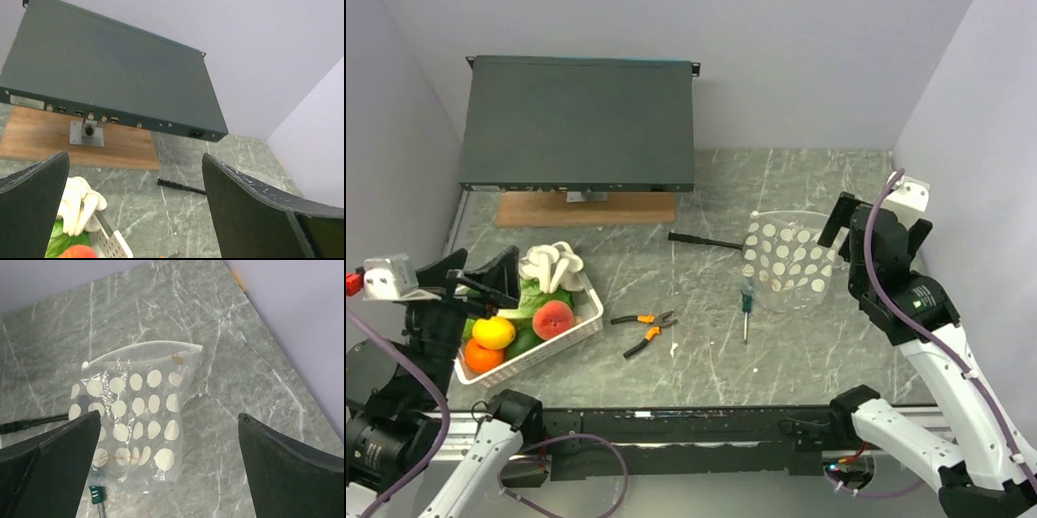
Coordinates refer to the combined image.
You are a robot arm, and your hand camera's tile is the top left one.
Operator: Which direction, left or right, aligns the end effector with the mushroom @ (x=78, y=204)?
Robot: left
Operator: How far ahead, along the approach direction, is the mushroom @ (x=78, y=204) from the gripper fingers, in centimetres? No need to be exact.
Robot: 7 cm
